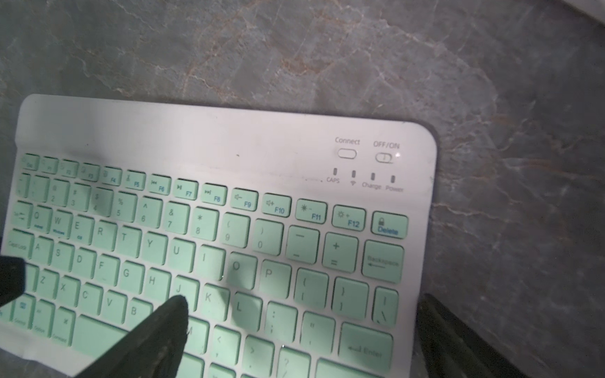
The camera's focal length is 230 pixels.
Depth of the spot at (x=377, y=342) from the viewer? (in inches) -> I'd estimate 4.1 inches.
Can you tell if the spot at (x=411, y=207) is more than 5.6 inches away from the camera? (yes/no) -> No
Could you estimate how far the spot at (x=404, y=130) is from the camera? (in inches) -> Around 4.0 inches.
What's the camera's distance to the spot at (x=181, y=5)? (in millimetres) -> Depth: 130 millimetres.
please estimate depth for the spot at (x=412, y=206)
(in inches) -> I'd estimate 4.0 inches.
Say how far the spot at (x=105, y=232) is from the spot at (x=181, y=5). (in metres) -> About 0.128 metres.
